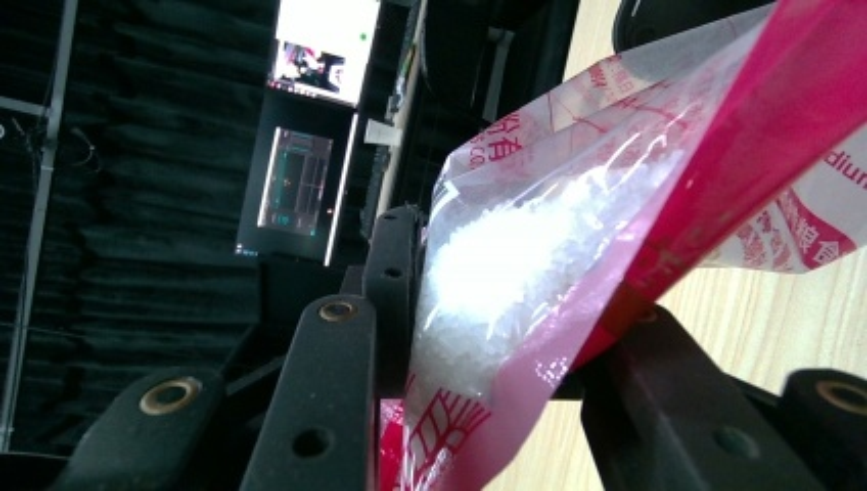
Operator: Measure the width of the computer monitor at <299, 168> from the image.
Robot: about 33.9 cm
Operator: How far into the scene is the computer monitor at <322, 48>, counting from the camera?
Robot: about 160.7 cm
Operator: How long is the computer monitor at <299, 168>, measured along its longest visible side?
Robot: about 56.3 cm
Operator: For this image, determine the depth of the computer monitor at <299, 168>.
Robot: about 162.9 cm
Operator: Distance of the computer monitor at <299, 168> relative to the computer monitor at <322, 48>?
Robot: about 44.5 cm
